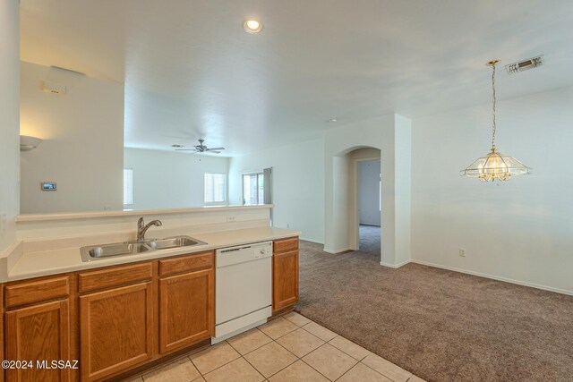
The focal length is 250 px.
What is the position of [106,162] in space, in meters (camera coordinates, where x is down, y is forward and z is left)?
(-0.36, 3.22, 2.29)

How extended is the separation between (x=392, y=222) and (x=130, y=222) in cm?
395

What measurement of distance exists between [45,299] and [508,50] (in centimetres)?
422

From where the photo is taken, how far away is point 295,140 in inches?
265

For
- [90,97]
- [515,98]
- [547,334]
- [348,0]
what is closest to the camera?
[348,0]

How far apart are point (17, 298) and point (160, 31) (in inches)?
83.9

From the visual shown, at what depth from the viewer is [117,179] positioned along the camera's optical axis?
3316 millimetres

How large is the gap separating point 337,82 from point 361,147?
6.98ft

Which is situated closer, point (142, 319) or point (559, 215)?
point (142, 319)

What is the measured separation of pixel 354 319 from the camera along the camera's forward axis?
9.00ft

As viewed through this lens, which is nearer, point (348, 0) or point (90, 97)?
point (348, 0)

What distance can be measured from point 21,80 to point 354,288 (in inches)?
184

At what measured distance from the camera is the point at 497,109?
12.7ft

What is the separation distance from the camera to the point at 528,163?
364 cm

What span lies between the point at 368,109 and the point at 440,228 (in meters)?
2.44

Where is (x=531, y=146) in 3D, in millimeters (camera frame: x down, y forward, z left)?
(-639, 3623, -3495)

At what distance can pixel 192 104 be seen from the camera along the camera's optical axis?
13.0 feet

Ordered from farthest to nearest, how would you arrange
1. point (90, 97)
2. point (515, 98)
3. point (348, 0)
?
1. point (515, 98)
2. point (90, 97)
3. point (348, 0)

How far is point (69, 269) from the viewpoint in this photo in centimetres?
160

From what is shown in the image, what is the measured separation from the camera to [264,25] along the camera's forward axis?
2.07 metres

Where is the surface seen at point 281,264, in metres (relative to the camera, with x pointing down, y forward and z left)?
(0.80, 2.78, 0.05)

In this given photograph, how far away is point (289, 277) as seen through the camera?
2855 millimetres

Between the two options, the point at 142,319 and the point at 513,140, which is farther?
the point at 513,140
